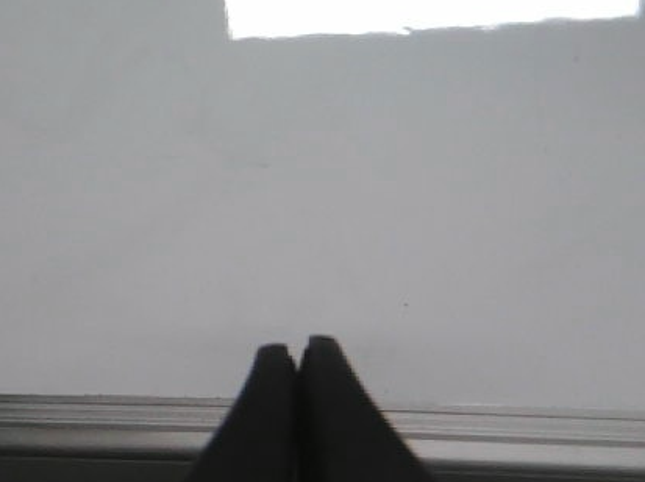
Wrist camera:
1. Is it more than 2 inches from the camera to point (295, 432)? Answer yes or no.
Yes.
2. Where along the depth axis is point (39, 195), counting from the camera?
Approximately 11.5 inches.
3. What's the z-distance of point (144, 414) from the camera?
Approximately 10.8 inches.
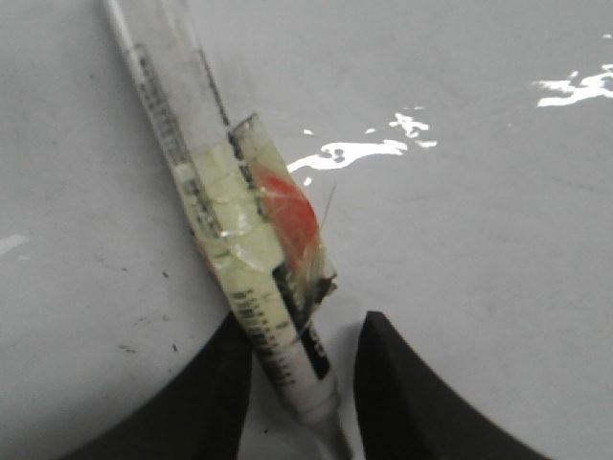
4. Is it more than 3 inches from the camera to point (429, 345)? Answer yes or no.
Yes.
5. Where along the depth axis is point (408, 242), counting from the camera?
Approximately 5.2 inches.
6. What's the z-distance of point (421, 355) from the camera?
Approximately 5.5 inches.
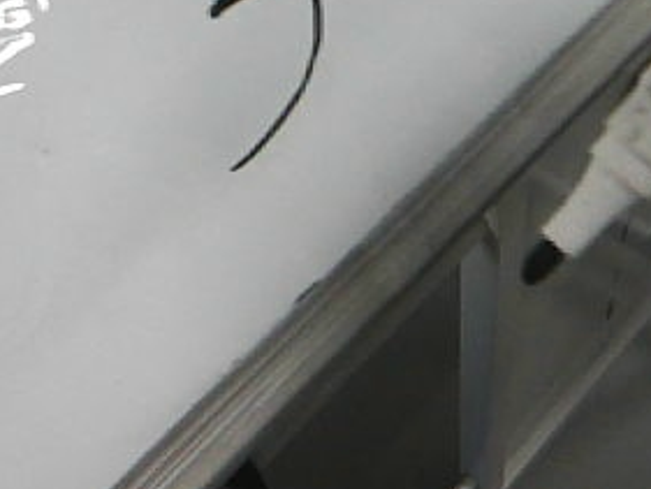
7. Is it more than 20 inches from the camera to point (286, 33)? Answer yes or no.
No.
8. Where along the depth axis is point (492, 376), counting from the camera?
Approximately 22.5 inches.
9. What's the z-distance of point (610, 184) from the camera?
Approximately 6.7 inches.
